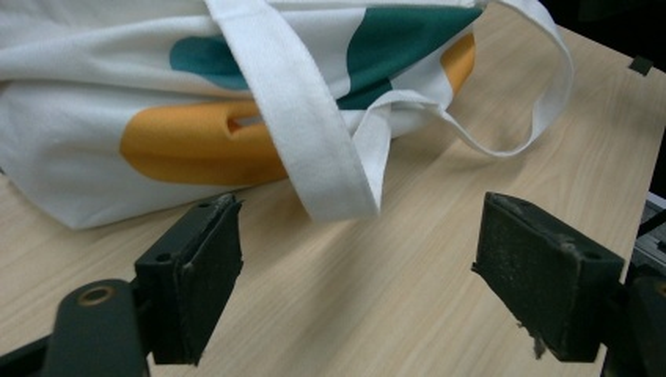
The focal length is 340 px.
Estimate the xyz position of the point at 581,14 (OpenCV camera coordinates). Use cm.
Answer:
(22.3, -15.6, 30.4)

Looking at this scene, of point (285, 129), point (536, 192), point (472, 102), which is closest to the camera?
point (285, 129)

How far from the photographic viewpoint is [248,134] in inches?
5.66

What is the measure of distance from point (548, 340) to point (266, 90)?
0.104 meters

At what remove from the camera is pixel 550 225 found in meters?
0.078

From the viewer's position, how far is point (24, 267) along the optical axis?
163 millimetres

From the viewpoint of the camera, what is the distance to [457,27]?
217mm

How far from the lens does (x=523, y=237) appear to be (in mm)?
80

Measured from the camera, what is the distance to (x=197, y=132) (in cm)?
14.3

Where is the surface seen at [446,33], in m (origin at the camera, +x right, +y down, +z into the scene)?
(0.071, -0.097, 0.213)

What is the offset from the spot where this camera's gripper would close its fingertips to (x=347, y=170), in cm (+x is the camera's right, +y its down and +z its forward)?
(-0.4, -1.4, 0.6)

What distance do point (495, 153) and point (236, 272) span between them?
0.742ft

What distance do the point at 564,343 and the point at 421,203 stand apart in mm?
163

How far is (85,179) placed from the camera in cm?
15.8

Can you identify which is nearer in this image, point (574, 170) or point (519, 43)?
point (574, 170)

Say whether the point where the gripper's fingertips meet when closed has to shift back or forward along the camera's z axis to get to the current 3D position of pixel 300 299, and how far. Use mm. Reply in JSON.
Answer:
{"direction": "forward", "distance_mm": 62}

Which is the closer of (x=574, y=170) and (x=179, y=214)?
(x=179, y=214)

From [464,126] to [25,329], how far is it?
0.307 meters

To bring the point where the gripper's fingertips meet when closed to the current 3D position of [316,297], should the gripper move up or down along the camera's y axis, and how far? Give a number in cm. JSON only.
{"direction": "down", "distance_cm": 4.9}

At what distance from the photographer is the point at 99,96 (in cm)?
14.3

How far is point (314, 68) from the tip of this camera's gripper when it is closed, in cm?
5.2

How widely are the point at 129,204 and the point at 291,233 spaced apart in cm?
8.7

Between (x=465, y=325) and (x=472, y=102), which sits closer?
(x=465, y=325)

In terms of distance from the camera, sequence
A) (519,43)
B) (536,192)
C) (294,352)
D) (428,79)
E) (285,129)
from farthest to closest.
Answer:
1. (519,43)
2. (536,192)
3. (428,79)
4. (294,352)
5. (285,129)

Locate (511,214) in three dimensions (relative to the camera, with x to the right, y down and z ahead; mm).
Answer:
(45, 6, 85)

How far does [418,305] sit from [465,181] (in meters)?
0.108

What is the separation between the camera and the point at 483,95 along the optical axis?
0.327m
